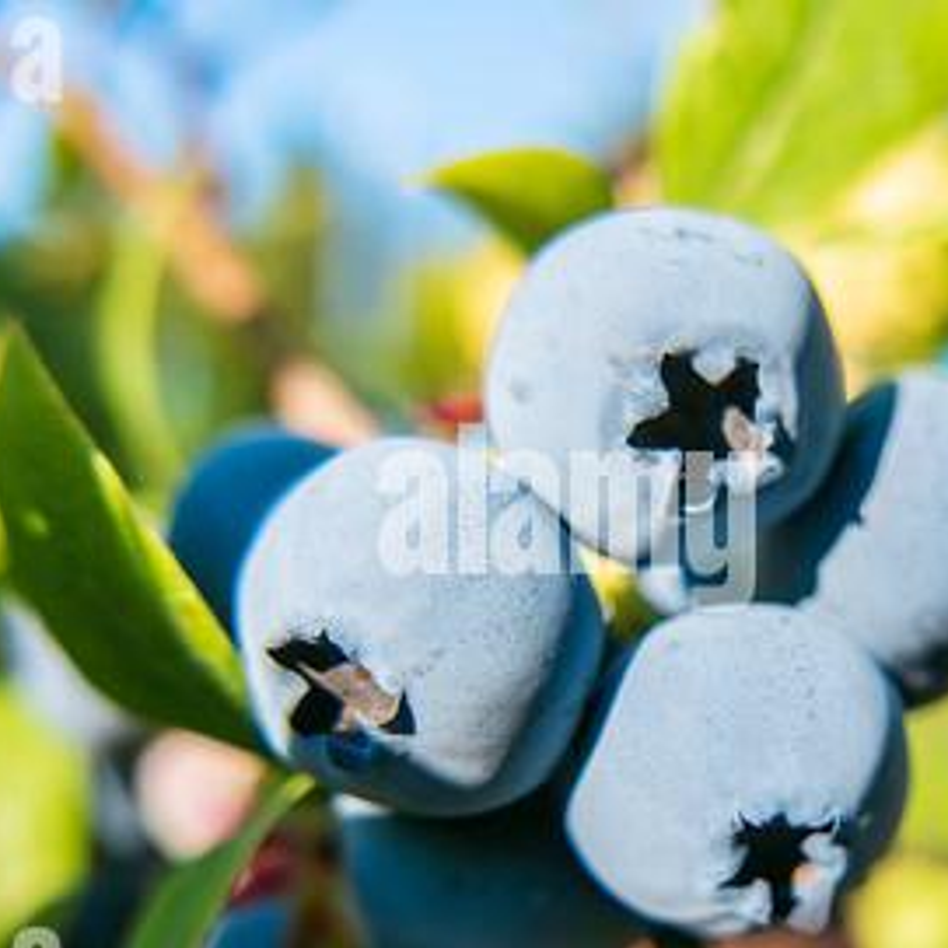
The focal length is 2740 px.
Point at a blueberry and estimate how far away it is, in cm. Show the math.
Position in the image: (418, 631)
Endpoints: (330, 463), (508, 799)
Size in the image = sqrt((508 - 330)**2 + (799 - 463)**2) = 380 px
Actual size ~ 1.6 cm
Depth = focal length * actual size / size in the image = 2740 * 1.6 / 380 = 11.5 cm
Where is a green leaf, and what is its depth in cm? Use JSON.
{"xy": [103, 564], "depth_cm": 11.9}
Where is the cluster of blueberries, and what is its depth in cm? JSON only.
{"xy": [526, 666], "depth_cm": 11.3}
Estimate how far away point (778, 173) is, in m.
0.138
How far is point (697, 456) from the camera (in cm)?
11.6
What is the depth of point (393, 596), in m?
0.111
